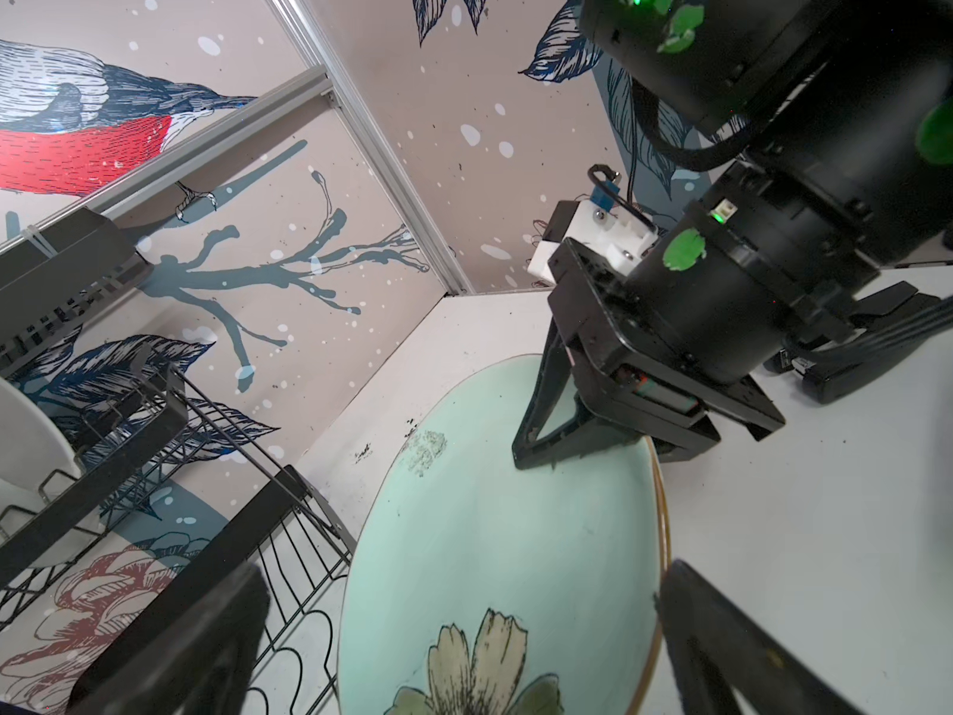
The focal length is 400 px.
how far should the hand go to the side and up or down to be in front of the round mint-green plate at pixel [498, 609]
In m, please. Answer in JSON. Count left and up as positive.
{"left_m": -0.020, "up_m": -0.095}

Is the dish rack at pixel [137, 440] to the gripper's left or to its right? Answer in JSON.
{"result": "left"}

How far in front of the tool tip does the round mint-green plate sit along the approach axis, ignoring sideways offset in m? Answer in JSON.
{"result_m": 0.053}

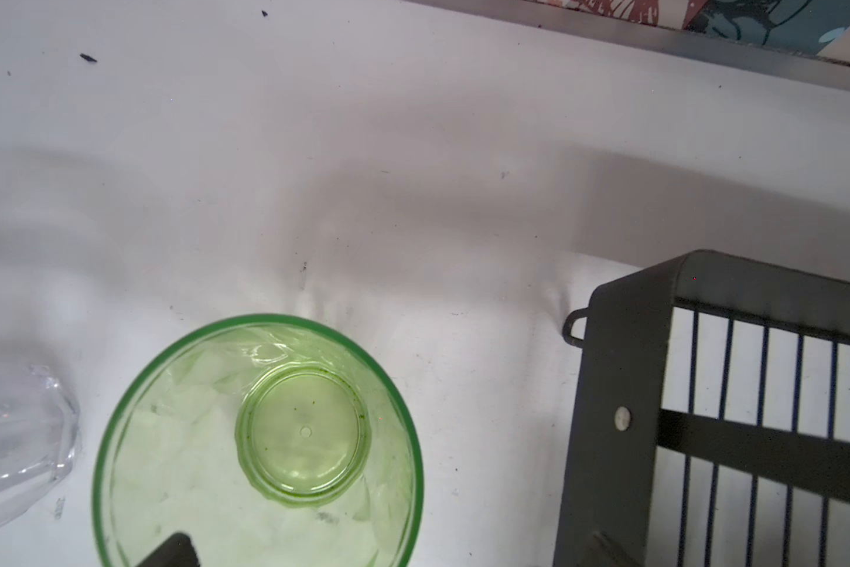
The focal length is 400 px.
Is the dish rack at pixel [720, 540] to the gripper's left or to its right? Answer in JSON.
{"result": "right"}

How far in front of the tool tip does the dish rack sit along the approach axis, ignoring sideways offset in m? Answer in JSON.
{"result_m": 0.066}

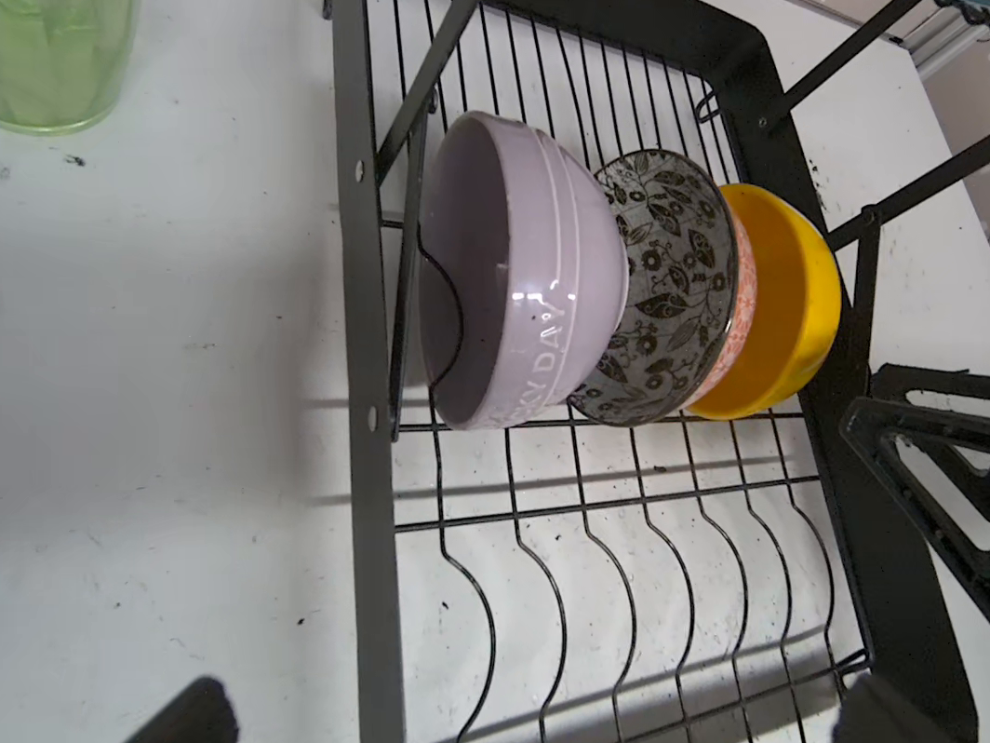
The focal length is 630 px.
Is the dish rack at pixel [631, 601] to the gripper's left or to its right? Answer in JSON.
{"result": "right"}

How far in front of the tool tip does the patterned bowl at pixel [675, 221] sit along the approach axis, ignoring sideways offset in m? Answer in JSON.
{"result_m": 0.242}

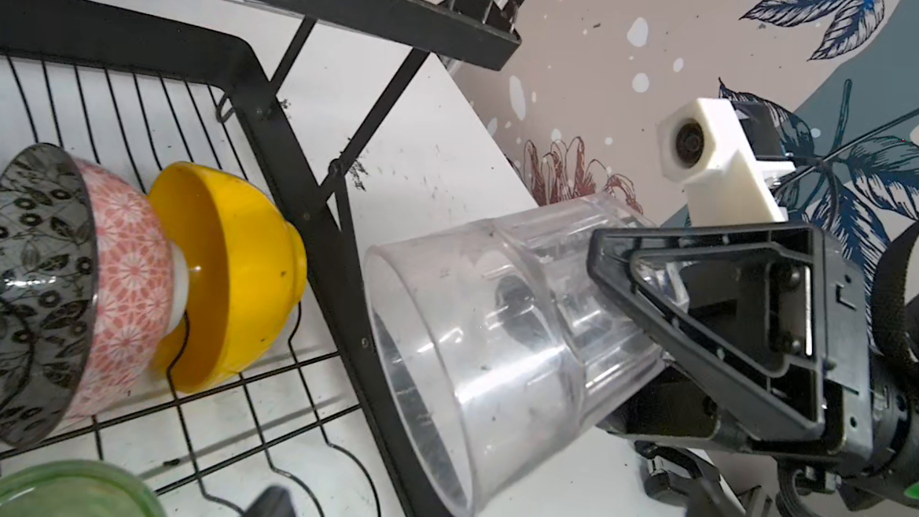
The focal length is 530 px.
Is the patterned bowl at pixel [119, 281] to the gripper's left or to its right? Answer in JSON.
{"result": "left"}

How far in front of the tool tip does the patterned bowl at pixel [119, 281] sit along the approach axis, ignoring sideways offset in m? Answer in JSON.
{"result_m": 0.111}

